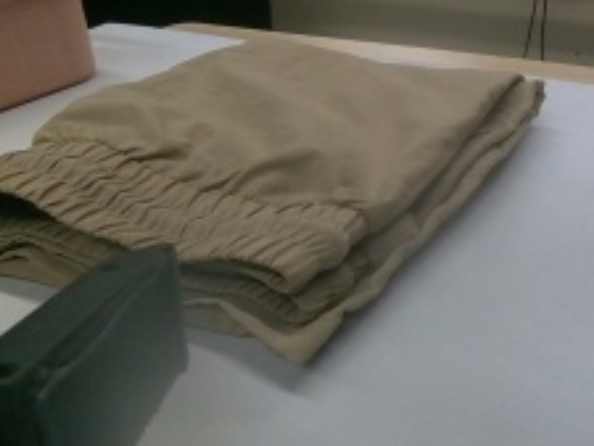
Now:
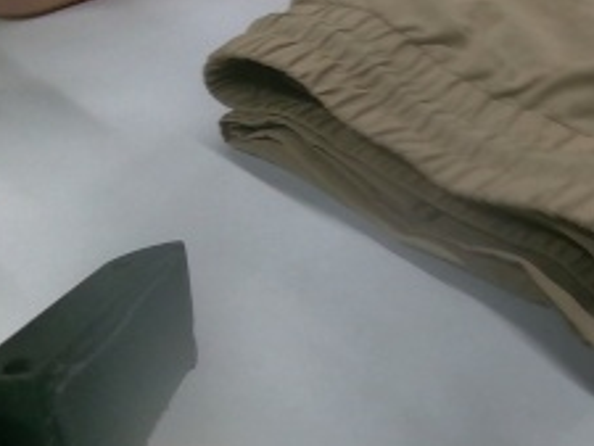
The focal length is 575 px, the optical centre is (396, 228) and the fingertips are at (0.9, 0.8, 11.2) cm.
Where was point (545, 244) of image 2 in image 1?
[240, 287]
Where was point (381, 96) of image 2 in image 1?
[104, 202]
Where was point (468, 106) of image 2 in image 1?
[183, 200]
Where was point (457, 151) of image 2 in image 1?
[169, 233]
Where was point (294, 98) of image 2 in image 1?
[37, 220]
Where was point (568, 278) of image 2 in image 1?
[258, 307]
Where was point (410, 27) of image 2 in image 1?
[132, 149]
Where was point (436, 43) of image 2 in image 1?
[157, 158]
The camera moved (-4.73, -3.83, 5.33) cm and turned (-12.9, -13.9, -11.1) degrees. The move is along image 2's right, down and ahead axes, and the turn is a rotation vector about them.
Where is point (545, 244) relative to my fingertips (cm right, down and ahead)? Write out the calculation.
In image 1: (240, 287)
Lens distortion: small
Corrected for the turn = (240, 287) rotated by (12.9, 13.9, 11.1) degrees = (387, 140)
Disparity in x = 387 - 545 = -158 px
Pixels from centre = 387 - 396 = -9 px
Depth = (focal length * move right - pixels from centre * move ahead) / disparity = (575 * (-4.73) - (-9) * 5.33) / (-158) = (-2719.75 - (-47.97)) / (-158) = -2671.78 / (-158) = 16.9 cm
Right of the camera = (x - centre x) * depth / focal length = (545 - 396) * 16.9 / 575 = 4.4 cm
Down from the camera = (y - centre y) * depth / focal length = (244 - 228) * 16.9 / 575 = 0.5 cm
From the fingertips = (right, down, depth) - fingertips = (4.4, 0.5, 16.9) - (0.9, 0.8, 11.2) = (3.5, -0.3, 5.7) cm
Between the fingers? no
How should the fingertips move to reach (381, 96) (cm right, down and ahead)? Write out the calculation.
In image 1: (104, 202)
Lens distortion: small
Corrected for the turn = (104, 202) rotated by (12.9, 13.9, 11.1) degrees = (276, 36)
Disparity in x = 276 - 381 = -105 px
Pixels from centre = 276 - 396 = -120 px
Depth = (focal length * move right - pixels from centre * move ahead) / disparity = (575 * (-4.73) - (-120) * 5.33) / (-105) = (-2719.75 - (-639.6)) / (-105) = -2080.15 / (-105) = 19.8 cm
Right of the camera = (x - centre x) * depth / focal length = (381 - 396) * 19.8 / 575 = -0.5 cm
Down from the camera = (y - centre y) * depth / focal length = (96 - 228) * 19.8 / 575 = -4.5 cm
From the fingertips = (right, down, depth) - fingertips = (-0.5, -4.5, 19.8) - (0.9, 0.8, 11.2) = (-1.4, -5.3, 8.6) cm
Between the fingers? no
